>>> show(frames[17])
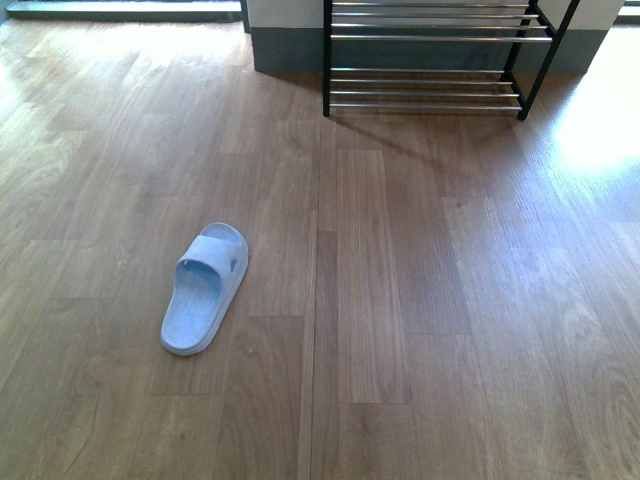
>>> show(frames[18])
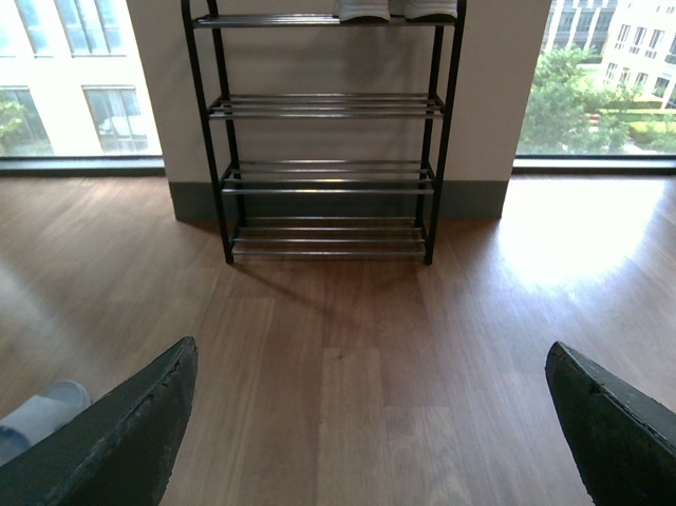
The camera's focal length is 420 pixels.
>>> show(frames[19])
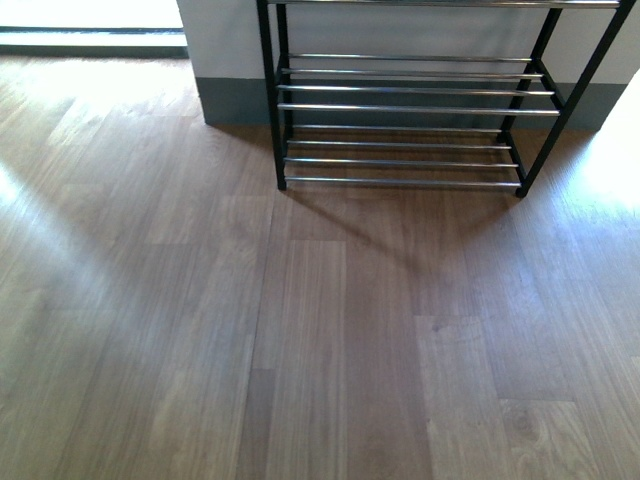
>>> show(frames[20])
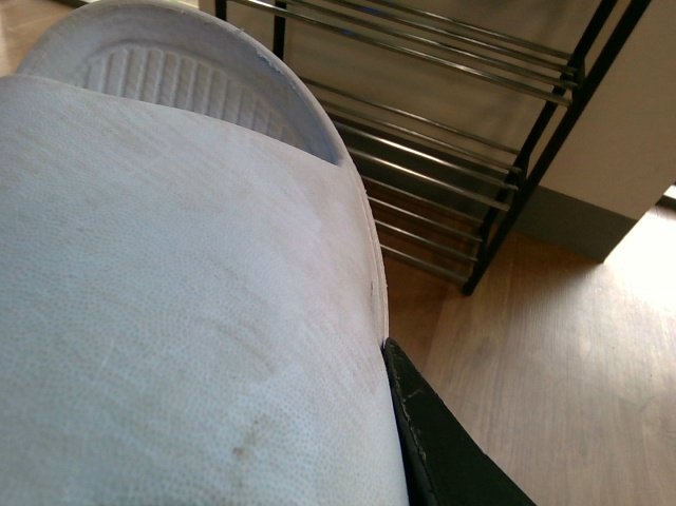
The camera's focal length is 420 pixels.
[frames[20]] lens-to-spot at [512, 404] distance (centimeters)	58.5
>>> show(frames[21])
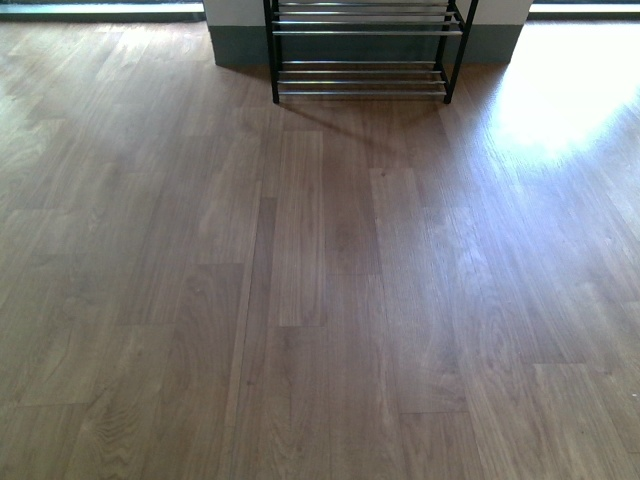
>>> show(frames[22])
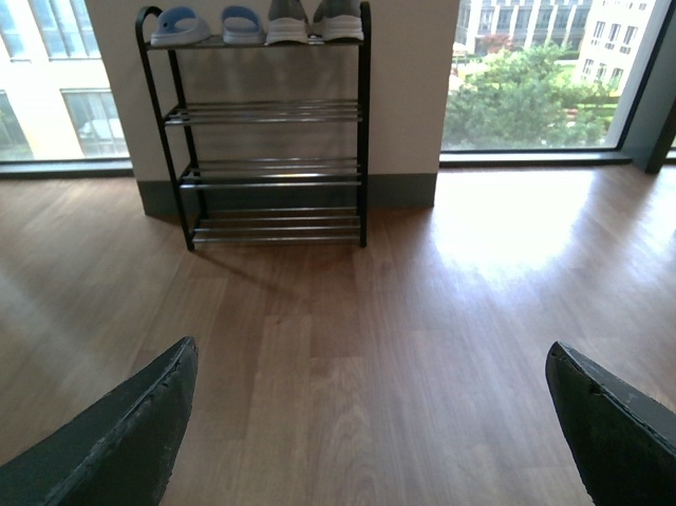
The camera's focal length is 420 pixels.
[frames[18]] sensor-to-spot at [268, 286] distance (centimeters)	98.4
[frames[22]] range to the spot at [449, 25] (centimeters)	103.7
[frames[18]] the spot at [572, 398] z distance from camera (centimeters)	8.8
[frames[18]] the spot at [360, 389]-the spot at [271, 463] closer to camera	spot at [271, 463]
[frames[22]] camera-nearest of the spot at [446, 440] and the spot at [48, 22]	spot at [446, 440]
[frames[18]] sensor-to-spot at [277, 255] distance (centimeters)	110.3
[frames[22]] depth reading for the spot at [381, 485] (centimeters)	60.1
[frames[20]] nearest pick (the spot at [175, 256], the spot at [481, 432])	spot at [175, 256]
